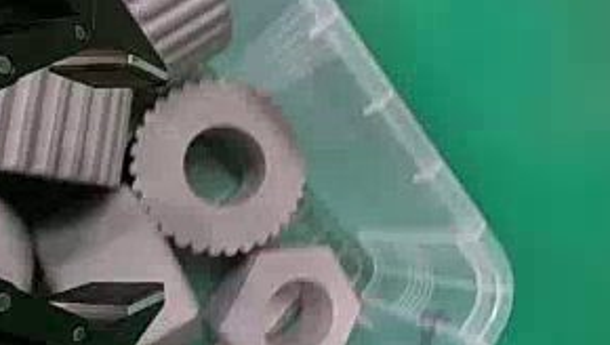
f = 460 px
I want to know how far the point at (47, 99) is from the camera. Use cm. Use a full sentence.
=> The point at (47, 99) lies at roughly 20.4 cm from the camera.
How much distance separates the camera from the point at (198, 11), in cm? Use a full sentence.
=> The distance from the camera to the point at (198, 11) is 23.4 cm.
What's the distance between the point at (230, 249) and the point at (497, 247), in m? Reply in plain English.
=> Straight-line distance, the point at (230, 249) to the point at (497, 247): 0.159 m.
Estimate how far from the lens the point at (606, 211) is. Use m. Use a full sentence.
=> The camera is separated from the point at (606, 211) by 0.531 m.
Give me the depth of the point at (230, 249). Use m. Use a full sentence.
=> From the viewpoint of this photo, the point at (230, 249) is 0.278 m away.
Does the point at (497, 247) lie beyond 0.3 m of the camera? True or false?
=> false
